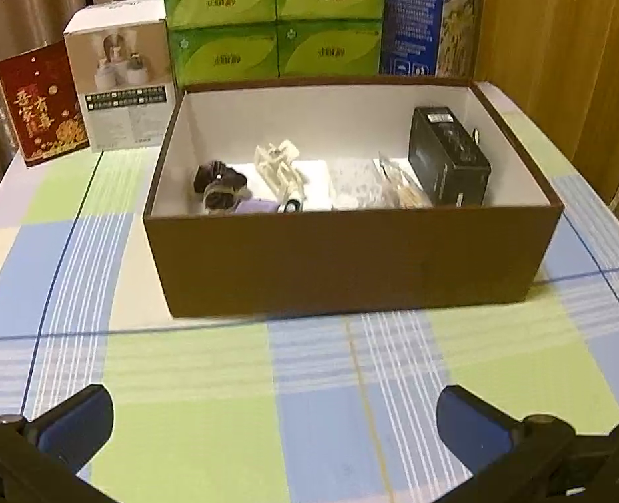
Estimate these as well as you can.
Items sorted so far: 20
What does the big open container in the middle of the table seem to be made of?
It seems to be made of stiff cardboard.
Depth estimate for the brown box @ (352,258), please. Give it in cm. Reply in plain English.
39.6 cm, roughly.
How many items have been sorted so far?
20 items
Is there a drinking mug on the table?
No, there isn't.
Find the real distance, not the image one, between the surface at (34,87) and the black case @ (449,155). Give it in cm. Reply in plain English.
That's roughly 51.1 cm.
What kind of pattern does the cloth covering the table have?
Pastel checks with stripes
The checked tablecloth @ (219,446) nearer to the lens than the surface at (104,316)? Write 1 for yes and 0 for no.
1
